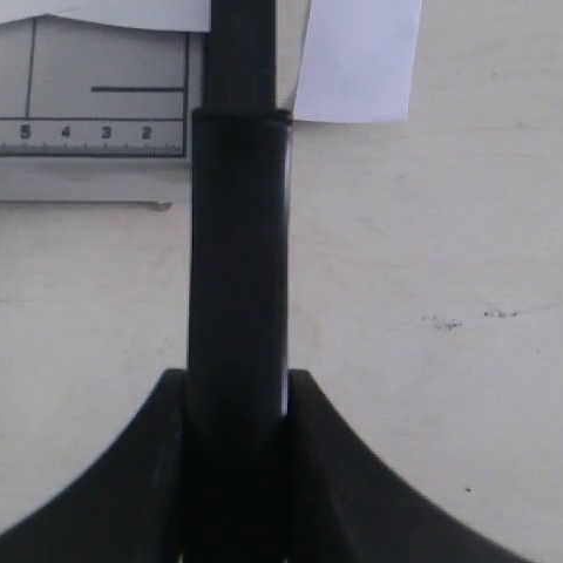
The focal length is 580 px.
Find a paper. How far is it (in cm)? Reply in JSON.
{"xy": [361, 41], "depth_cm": 19.1}
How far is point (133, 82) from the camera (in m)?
0.148
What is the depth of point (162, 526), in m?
0.066
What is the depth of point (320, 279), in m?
0.176
